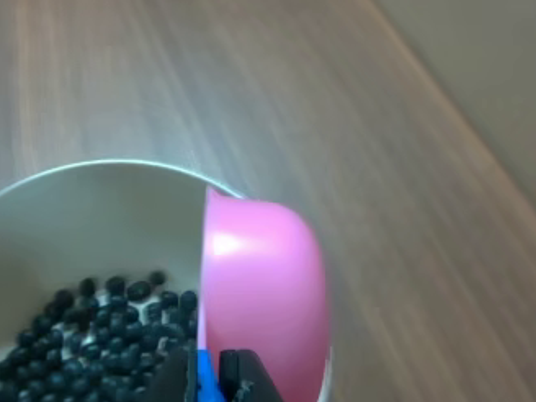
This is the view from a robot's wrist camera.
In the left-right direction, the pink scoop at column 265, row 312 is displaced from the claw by one centimetre to the right.
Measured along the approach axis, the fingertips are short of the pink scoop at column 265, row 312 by two centimetres.
